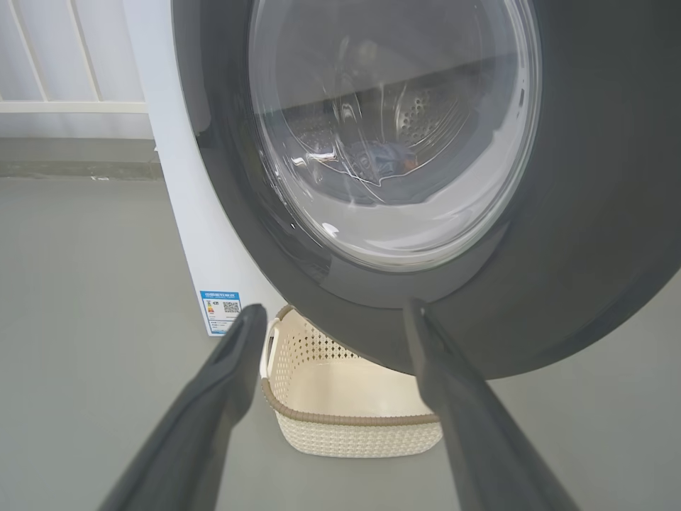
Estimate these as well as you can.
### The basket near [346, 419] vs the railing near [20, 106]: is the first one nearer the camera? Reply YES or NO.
YES

